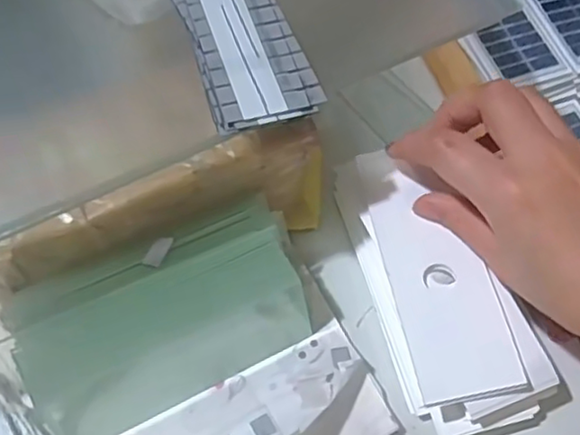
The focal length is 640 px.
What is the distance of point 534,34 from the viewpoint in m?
0.422

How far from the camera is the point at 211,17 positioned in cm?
30.8

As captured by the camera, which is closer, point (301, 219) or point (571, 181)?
point (571, 181)

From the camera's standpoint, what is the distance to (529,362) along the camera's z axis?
1.018 ft

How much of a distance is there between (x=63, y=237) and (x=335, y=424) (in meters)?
0.163

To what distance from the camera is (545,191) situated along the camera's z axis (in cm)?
27.7

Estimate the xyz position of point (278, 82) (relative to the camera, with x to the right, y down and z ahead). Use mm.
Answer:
(-5, -60, 291)

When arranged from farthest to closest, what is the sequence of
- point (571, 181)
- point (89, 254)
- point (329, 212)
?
point (329, 212), point (89, 254), point (571, 181)

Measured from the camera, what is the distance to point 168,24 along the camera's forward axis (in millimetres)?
325

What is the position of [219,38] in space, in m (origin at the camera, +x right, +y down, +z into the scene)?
(-0.032, -0.082, 0.302)

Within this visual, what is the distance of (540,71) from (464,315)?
7.31 inches

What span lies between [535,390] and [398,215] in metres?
0.115

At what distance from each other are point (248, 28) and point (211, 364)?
0.178 m

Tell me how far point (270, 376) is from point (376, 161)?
0.132 metres

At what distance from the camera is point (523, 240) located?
28.5 cm

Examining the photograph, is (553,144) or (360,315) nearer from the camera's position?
(553,144)

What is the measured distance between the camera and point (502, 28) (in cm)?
42.4

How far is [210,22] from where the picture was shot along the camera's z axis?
0.306m

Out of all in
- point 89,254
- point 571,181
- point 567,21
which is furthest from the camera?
point 567,21

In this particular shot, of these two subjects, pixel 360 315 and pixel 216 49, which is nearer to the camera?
pixel 216 49

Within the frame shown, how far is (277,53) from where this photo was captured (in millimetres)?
299

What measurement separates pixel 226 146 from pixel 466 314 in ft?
0.484

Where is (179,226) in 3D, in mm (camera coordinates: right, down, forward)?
(-57, 5, 335)
